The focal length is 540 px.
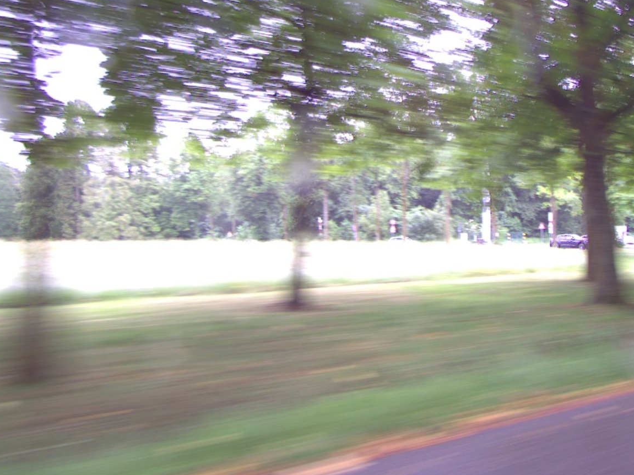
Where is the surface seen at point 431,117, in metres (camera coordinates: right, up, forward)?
(3.20, 3.23, 14.81)

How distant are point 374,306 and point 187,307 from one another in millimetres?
3693

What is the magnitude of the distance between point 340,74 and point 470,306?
208 inches

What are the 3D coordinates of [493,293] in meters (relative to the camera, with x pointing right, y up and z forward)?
(4.43, -1.35, 13.33)

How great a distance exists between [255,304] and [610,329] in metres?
6.75

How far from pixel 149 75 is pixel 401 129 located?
5.72 meters

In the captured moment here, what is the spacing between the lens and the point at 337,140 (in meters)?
16.2

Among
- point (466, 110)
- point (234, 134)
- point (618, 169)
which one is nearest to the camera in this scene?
point (466, 110)

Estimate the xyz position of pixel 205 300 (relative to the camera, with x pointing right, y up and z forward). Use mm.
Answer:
(-2440, -1331, 12418)

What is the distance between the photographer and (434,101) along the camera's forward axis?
13484 mm

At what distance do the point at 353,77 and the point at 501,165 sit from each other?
10415 millimetres

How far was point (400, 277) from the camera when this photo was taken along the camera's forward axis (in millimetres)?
18743

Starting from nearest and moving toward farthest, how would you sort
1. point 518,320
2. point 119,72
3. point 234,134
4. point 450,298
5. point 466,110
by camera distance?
point 518,320 → point 119,72 → point 450,298 → point 466,110 → point 234,134

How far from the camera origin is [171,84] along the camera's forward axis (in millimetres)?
12852

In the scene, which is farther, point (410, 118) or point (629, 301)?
point (410, 118)

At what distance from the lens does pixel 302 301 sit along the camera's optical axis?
1182cm

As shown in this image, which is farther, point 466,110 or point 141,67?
point 466,110

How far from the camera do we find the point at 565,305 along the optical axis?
9.66 metres

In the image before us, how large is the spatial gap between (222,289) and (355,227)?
59608mm

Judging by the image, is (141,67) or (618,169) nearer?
(141,67)

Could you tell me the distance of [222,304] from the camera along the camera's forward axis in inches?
455

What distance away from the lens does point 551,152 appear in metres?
16.7

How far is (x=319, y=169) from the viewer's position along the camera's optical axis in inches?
669
